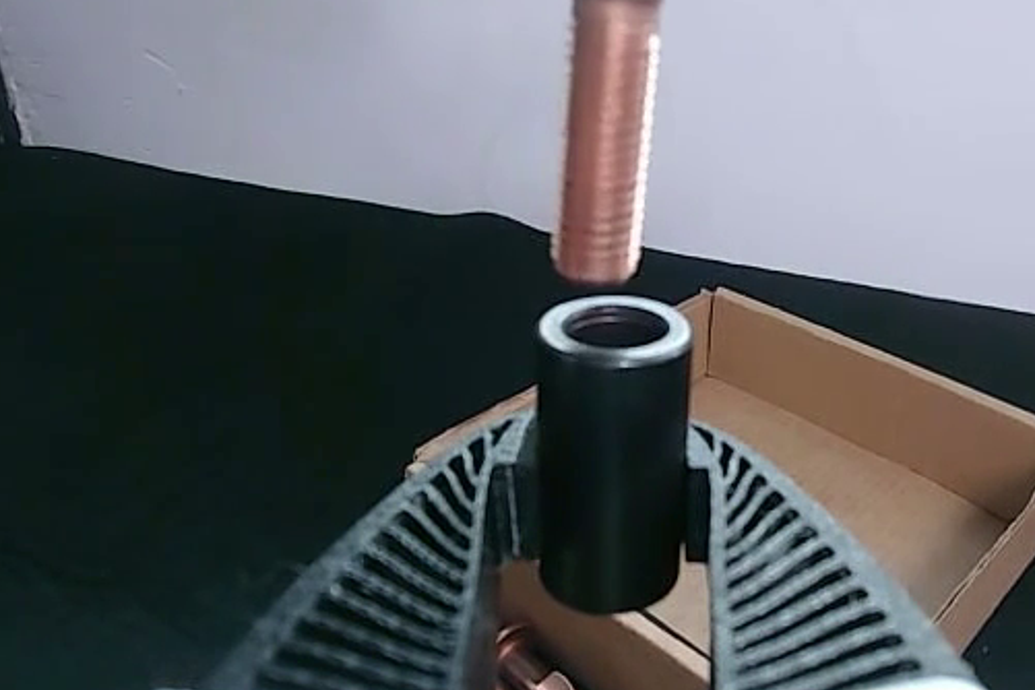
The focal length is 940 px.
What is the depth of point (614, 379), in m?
0.112
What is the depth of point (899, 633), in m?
0.089
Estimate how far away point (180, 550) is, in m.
0.345
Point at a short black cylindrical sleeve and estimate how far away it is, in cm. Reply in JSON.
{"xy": [612, 399], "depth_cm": 11.3}
